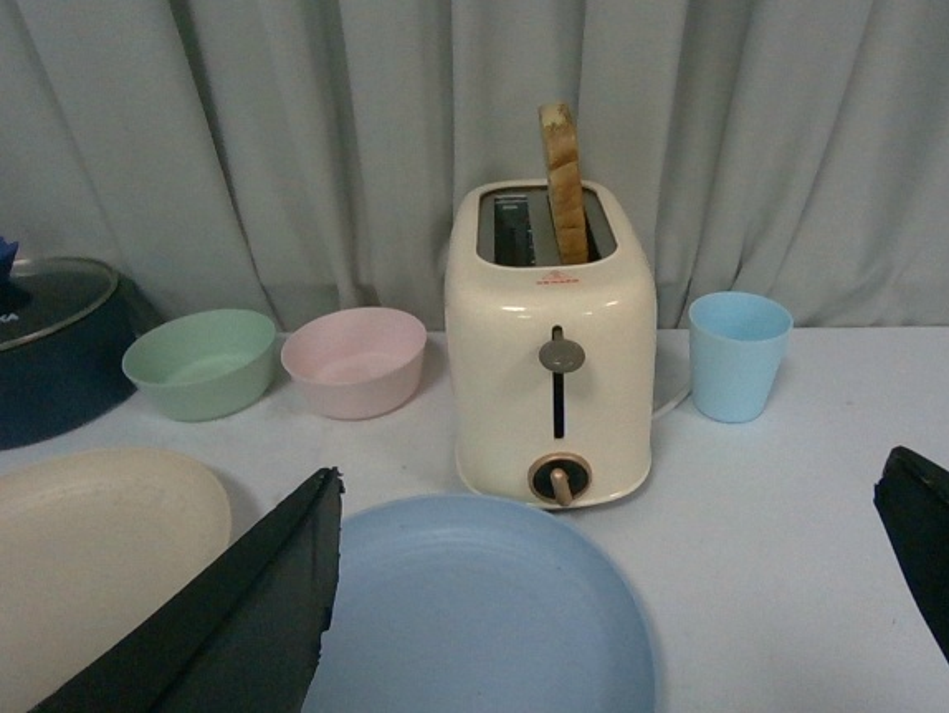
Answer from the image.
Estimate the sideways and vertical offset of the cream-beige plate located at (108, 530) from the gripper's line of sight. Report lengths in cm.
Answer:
Correction is 28.4 centimeters to the left and 25.9 centimeters down.
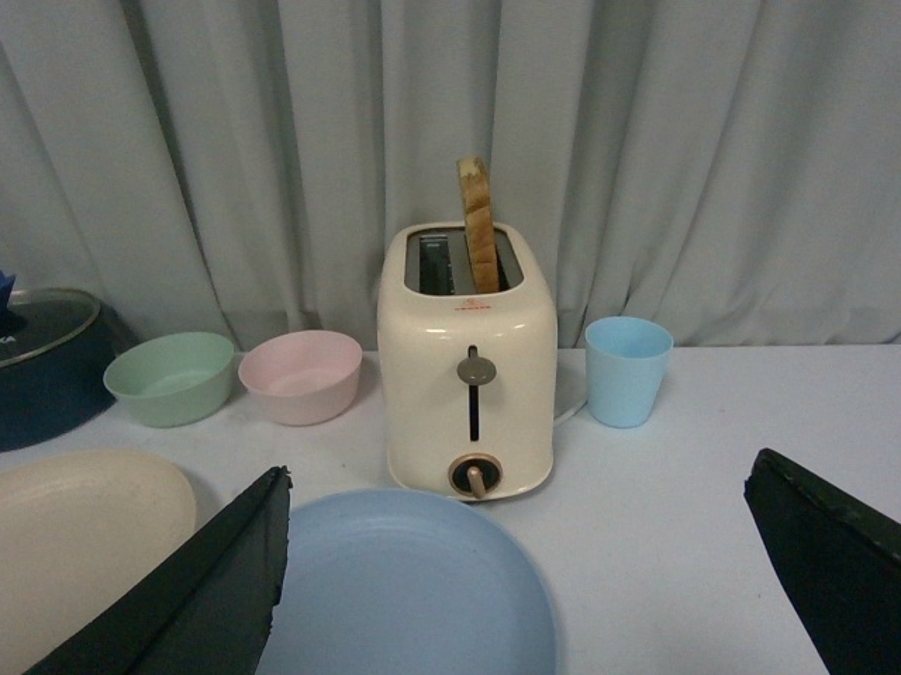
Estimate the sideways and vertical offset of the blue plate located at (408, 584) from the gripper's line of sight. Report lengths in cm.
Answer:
Correction is 3.7 centimeters to the left and 25.3 centimeters down.
